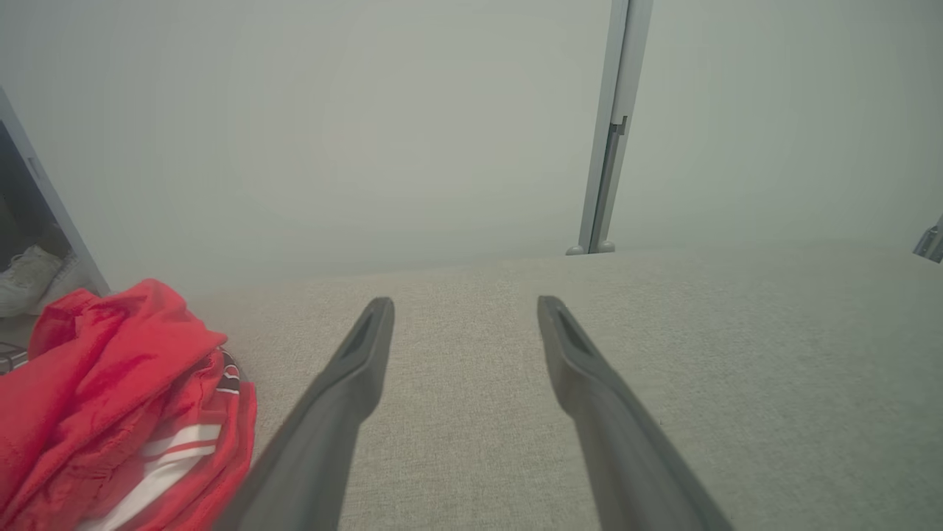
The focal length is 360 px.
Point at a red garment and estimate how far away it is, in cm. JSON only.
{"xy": [116, 388], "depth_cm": 19.7}
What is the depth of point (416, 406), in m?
0.274
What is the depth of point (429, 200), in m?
0.702
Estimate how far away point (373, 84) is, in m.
0.590
